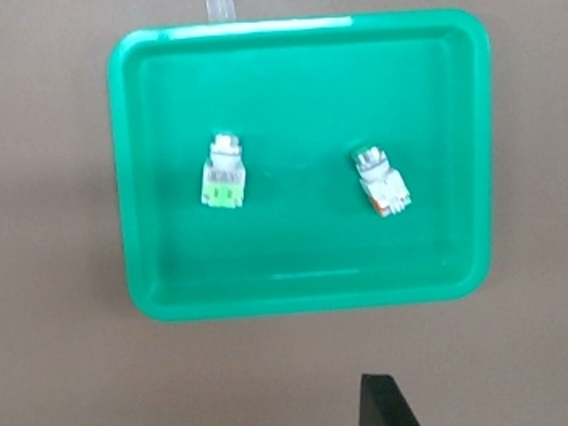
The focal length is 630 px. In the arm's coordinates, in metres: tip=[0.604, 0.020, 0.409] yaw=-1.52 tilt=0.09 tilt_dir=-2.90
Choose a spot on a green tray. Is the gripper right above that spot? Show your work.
Green tray: pixel (302, 26)
Where the gripper would land: (198, 140)
Offset right in the image ≈ 0.092 m
Offset up in the image ≈ 0.100 m
Image right, in the arm's axes = (cos(yaw), sin(yaw)) = (cos(-1.52), sin(-1.52)) = (0.051, -0.999)
Image up, in the arm's axes = (-sin(yaw), cos(yaw)) = (0.999, 0.051)
Move = offset right × image right + offset up × image up = 0.092 × (0.051, -0.999) + 0.100 × (0.999, 0.051) = (0.105, -0.087) m
New position = tip + move = (0.604, 0.020) + (0.105, -0.087) = (0.709, -0.067) m
Distance to move = √(0.105² + (-0.087)²) = 0.136 m
Lined up (within 0.02 m)? 0.136 ≥ 0.02, so no
